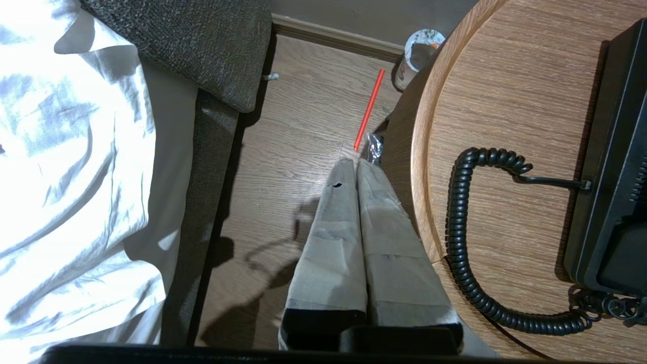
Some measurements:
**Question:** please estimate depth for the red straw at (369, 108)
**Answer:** 90.6 cm

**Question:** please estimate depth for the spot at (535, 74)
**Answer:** 28.9 cm

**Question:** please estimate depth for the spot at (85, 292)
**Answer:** 32.0 cm

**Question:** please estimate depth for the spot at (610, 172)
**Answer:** 25.1 cm

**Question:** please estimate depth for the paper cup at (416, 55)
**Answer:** 71.5 cm

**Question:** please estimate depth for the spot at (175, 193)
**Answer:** 51.0 cm

